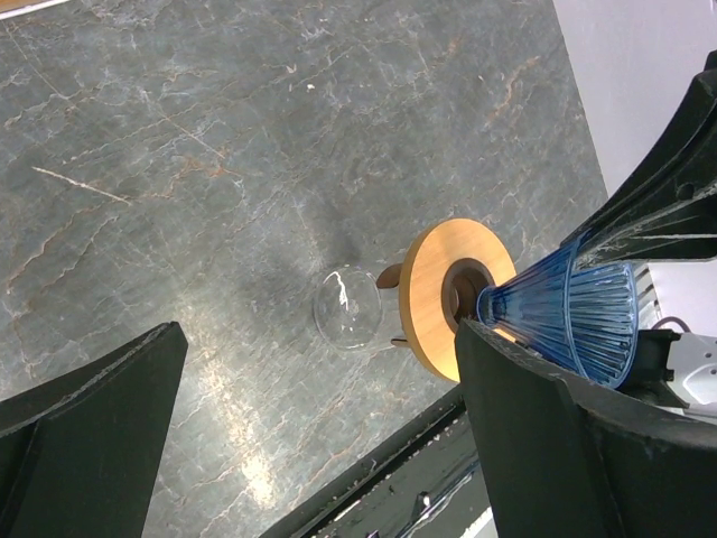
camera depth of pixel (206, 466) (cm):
37
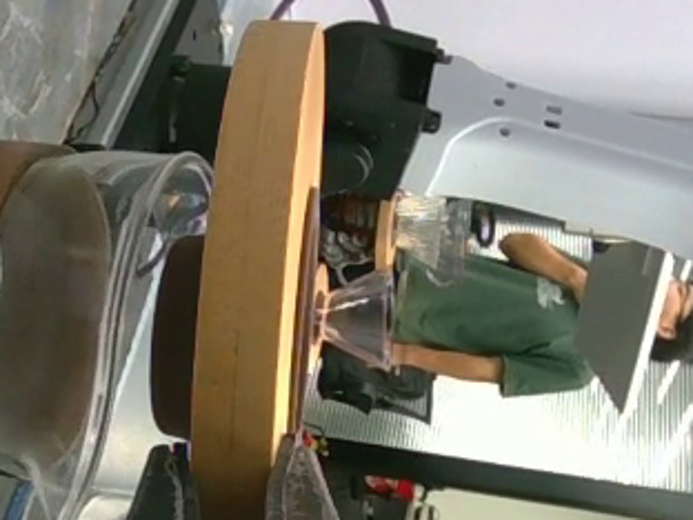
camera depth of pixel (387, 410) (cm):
437
